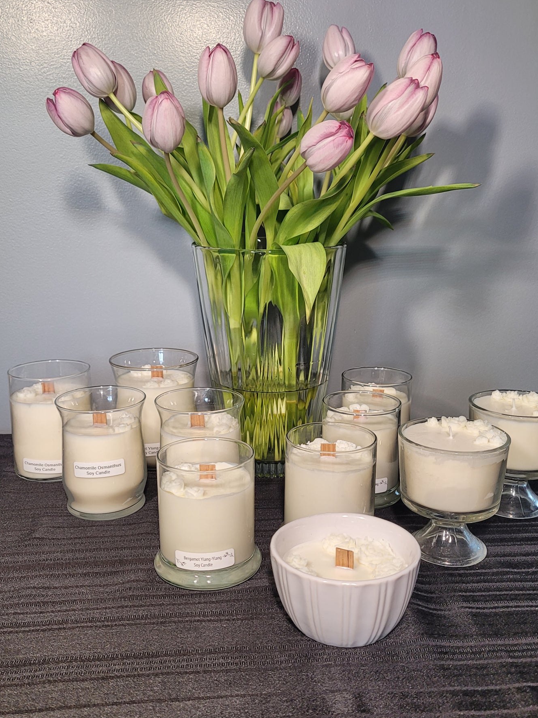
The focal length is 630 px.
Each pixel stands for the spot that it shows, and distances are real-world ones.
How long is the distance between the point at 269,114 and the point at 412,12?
0.33 metres

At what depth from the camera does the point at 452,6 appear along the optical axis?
1038mm

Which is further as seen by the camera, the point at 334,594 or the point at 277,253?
the point at 277,253

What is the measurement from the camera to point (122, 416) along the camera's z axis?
2.81ft

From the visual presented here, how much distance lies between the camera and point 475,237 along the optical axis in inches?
44.4

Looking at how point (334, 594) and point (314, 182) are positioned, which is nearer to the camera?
point (334, 594)

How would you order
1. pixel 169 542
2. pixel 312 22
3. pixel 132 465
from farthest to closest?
pixel 312 22 > pixel 132 465 > pixel 169 542

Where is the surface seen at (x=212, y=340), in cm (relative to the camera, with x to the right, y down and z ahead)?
(-9, -3, 97)

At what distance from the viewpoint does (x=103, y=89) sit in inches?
33.4

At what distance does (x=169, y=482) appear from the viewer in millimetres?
698

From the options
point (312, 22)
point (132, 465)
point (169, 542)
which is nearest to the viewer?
point (169, 542)

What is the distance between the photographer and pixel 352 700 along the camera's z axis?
53 centimetres

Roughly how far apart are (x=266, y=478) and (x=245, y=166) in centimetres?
47

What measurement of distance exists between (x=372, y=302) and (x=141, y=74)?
0.55 m

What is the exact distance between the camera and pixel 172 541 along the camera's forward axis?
0.70m

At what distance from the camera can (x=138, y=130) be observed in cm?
96

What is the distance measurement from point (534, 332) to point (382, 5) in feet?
2.07

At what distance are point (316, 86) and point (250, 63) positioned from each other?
4.5 inches

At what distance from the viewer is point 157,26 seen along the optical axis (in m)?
1.04

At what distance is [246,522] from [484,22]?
2.94 ft

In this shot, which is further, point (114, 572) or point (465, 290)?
point (465, 290)

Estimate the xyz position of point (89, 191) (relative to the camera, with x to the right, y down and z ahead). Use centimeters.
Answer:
(-31, -29, 109)

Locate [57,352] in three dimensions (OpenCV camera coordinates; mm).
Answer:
(-387, -11, 1154)
